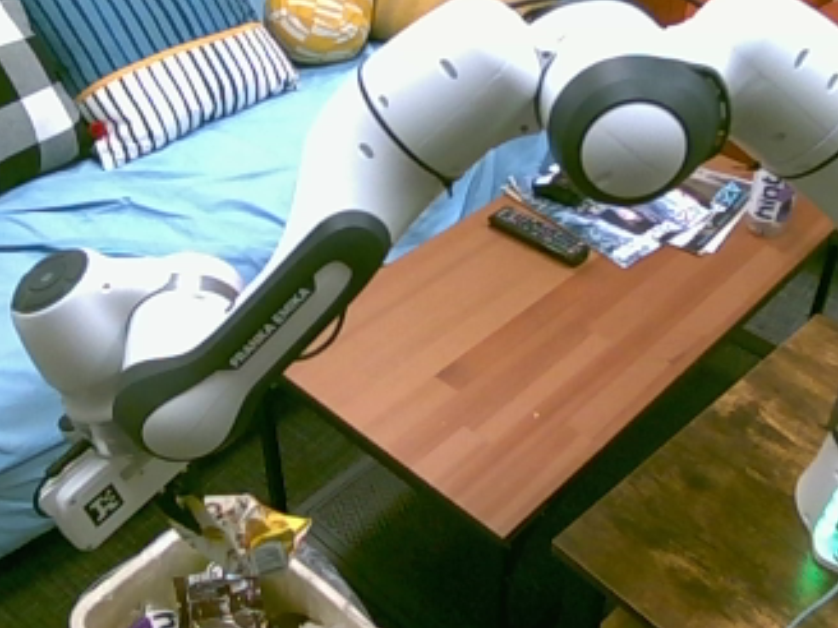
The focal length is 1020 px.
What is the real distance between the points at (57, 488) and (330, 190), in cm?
38.1
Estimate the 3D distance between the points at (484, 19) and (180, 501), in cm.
56.4
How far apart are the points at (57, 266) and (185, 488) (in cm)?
28.2
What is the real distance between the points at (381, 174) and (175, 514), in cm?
45.4
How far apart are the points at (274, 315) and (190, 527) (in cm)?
37.9
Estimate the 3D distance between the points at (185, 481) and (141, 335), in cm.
24.8
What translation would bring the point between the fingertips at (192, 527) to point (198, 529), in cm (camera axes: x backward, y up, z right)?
1.1, 0.1, 0.8
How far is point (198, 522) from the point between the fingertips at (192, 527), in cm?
1.9
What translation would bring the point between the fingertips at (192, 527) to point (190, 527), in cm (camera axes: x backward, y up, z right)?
2.0, 0.6, 0.3
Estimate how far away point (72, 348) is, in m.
0.79
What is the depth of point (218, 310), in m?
0.81
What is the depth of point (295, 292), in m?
0.72
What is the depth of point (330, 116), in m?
0.74
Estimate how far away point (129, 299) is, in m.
0.81
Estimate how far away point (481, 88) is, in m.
0.70
